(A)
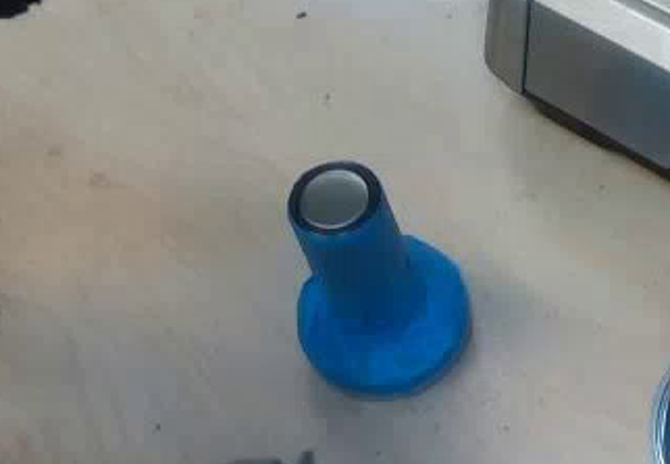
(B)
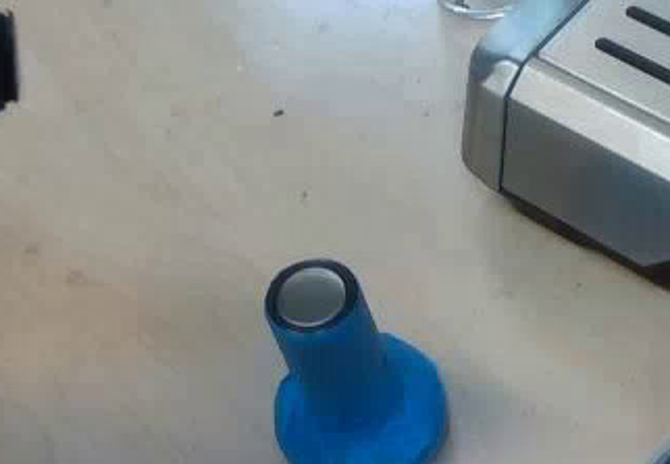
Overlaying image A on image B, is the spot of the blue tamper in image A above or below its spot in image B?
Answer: Above.
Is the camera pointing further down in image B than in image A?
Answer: No.
